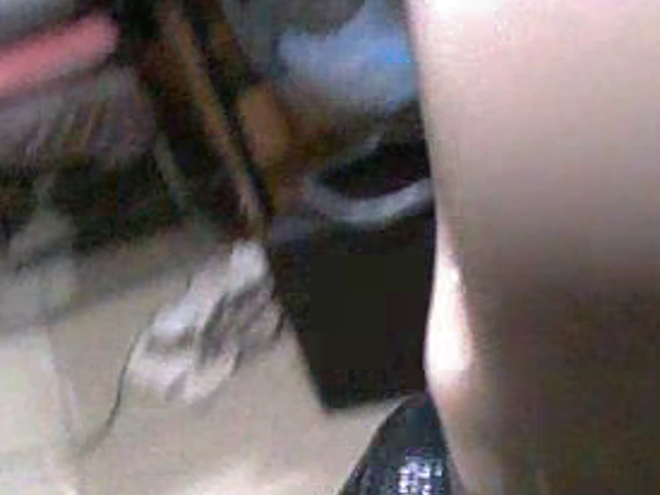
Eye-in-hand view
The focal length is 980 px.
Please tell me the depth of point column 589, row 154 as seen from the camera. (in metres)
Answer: 0.048 metres, roughly.
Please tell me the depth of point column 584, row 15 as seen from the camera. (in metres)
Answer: 0.048 metres, roughly.
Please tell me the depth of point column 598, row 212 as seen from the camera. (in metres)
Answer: 0.048 metres, roughly.
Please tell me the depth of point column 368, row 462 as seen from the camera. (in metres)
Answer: 0.078 metres, roughly.
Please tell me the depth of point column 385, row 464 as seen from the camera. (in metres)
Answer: 0.072 metres, roughly.
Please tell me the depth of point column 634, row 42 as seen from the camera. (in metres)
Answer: 0.047 metres, roughly.
